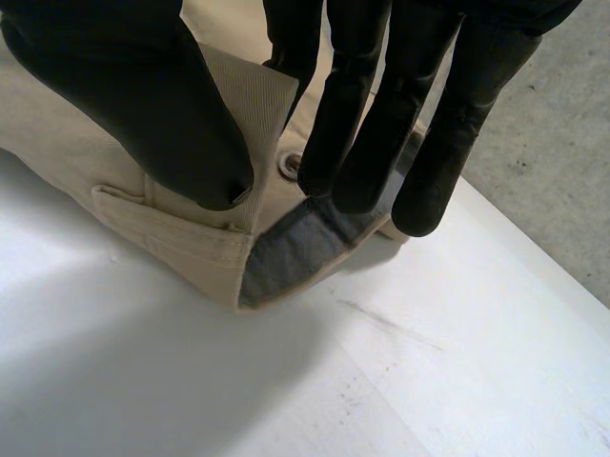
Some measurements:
[request] What's the 3D distance pixel [502, 234] to pixel [575, 70]? [m] Tell me briefly.
[reply] Somewhere around 0.267 m.
[request] delta depth pixel [502, 234] vs pixel [571, 385]? [m] Answer in a sentence.
[reply] Depth difference is 0.220 m.
[request] Less than 0.3 m from the camera: is that where pixel [575, 70] is? (Y/N)
[reply] N.
